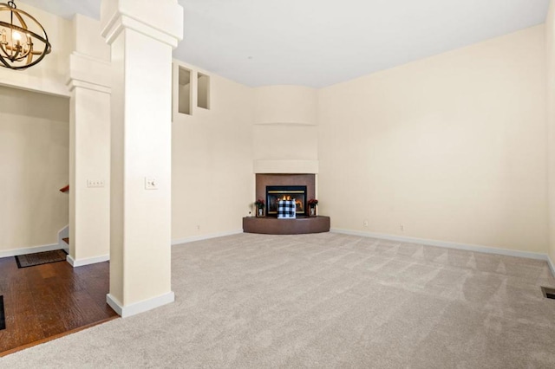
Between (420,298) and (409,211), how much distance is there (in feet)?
9.88

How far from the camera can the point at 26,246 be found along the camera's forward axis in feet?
14.7

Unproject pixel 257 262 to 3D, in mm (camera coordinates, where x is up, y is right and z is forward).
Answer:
(-1129, -281, 4031)

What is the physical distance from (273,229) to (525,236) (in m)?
4.35

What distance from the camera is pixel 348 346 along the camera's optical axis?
6.39 ft

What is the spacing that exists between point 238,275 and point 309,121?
453cm

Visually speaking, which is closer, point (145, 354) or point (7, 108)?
point (145, 354)

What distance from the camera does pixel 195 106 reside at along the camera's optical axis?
5.76 meters

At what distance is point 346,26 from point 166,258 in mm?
4068

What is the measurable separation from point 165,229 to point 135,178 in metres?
0.54

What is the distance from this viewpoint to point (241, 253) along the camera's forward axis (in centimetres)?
459

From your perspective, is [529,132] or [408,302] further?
[529,132]

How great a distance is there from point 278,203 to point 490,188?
13.2 ft

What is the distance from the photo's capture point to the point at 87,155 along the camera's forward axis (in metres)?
3.99

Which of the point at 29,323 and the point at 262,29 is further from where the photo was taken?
the point at 262,29

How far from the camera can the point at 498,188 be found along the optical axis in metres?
4.50

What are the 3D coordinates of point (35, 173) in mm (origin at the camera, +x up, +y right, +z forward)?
(179, -4006, 4633)

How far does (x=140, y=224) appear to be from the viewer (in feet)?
8.13

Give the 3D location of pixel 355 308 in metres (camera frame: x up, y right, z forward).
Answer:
(-1.13, 0.71, 2.55)

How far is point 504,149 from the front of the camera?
14.6ft

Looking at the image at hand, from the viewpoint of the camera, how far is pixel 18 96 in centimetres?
446

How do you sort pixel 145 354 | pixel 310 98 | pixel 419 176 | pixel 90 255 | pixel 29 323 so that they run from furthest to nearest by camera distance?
pixel 310 98 → pixel 419 176 → pixel 90 255 → pixel 29 323 → pixel 145 354

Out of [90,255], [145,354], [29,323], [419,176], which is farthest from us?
[419,176]
